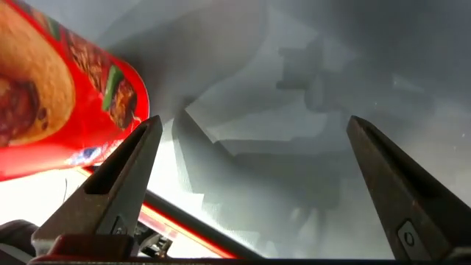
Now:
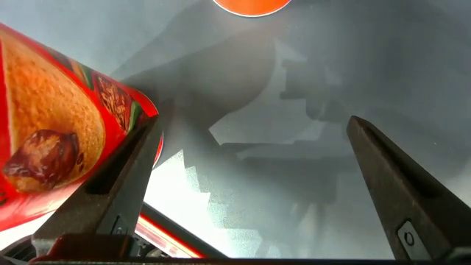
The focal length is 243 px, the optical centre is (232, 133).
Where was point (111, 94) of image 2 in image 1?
[84, 51]
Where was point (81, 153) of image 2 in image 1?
[43, 108]
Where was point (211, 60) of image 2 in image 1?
[200, 26]
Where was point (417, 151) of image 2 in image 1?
[422, 120]
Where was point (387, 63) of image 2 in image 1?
[390, 26]
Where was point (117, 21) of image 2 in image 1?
out of view
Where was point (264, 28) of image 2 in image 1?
out of view
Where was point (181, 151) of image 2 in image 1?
[169, 123]
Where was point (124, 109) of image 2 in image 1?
[100, 70]
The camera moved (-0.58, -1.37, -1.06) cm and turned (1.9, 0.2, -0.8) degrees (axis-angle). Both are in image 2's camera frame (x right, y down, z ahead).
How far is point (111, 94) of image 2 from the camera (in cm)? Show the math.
In image 1: (84, 51)
Lens distortion: small
With the camera's turn undone = (84, 51) rotated by (-1.9, -0.2, 0.8) degrees = (86, 58)
Parallax in y = 58 - 94 = -36 px
Pixels from centre = 58 - 133 = -75 px
Depth = (focal length * move down - pixels from centre * move ahead) / parallax = (243 * (-1.37) - (-75) * (-1.06)) / (-36) = (-332.91 - 79.5) / (-36) = -412.41 / (-36) = 11.5 cm
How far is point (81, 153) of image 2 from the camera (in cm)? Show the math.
In image 1: (43, 108)
Lens distortion: small
With the camera's turn undone = (43, 108) rotated by (-1.9, -0.2, 0.8) degrees = (43, 113)
Parallax in y = 113 - 153 = -40 px
Pixels from centre = 113 - 133 = -20 px
Depth = (focal length * move down - pixels from centre * move ahead) / parallax = (243 * (-1.37) - (-20) * (-1.06)) / (-40) = (-332.91 - 21.2) / (-40) = -354.11 / (-40) = 8.9 cm
